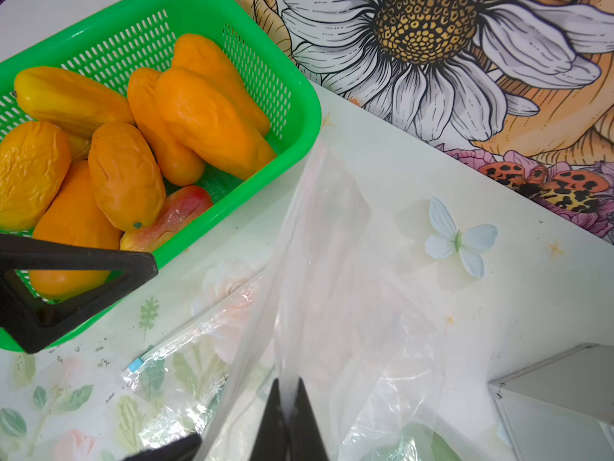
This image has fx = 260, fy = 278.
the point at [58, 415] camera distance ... 24.9 cm
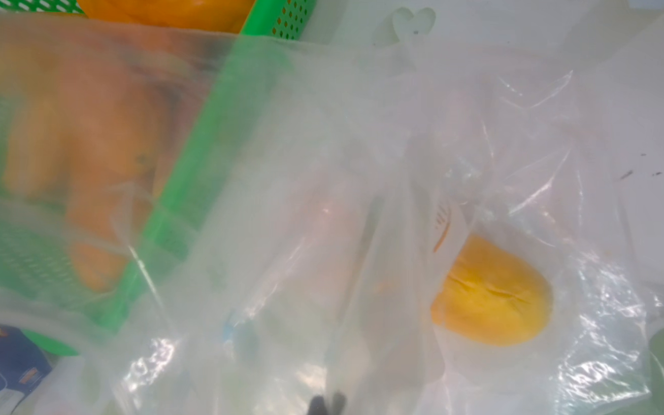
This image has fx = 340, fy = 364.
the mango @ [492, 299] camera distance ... 21.8 cm
